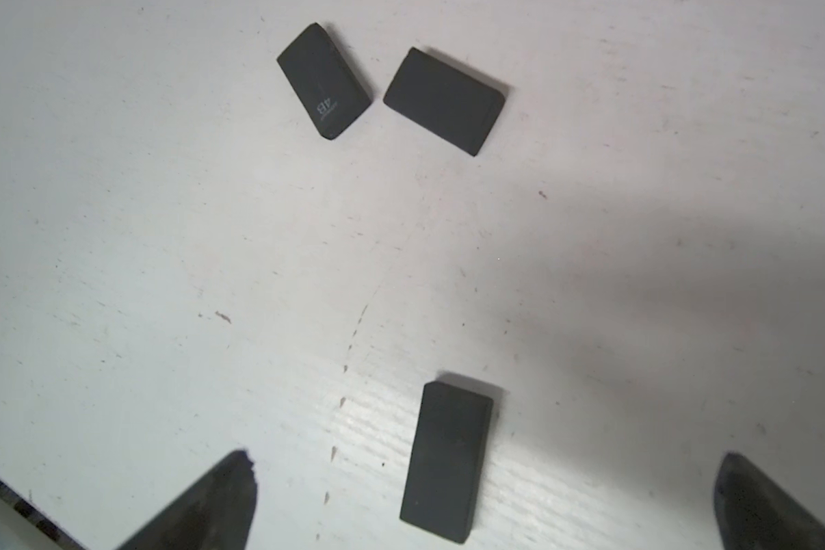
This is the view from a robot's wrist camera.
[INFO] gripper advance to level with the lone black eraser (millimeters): 45
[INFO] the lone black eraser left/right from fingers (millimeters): 11 left
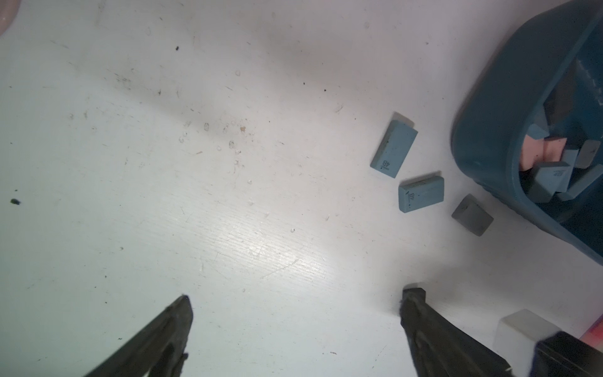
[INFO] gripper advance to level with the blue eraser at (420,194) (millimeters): 121
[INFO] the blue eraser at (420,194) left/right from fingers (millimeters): 121 right
